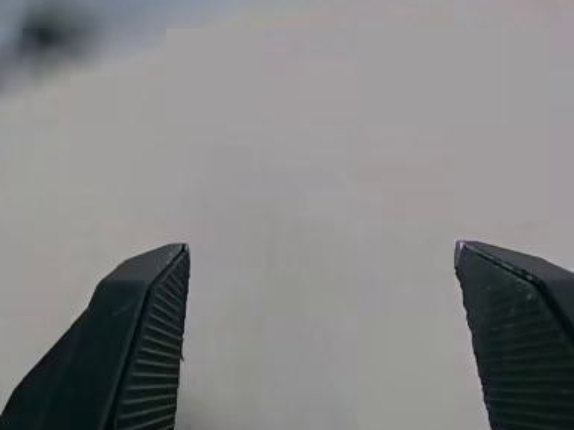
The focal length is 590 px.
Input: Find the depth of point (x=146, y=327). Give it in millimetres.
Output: 72 millimetres.
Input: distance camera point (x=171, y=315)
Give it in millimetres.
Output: 84 millimetres.
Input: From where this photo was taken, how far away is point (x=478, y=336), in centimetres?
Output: 9.7 centimetres.
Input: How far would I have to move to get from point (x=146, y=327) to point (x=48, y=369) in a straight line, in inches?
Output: 0.5 inches.
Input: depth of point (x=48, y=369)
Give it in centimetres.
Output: 6.5 centimetres.
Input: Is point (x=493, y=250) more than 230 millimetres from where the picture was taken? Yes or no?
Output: No.
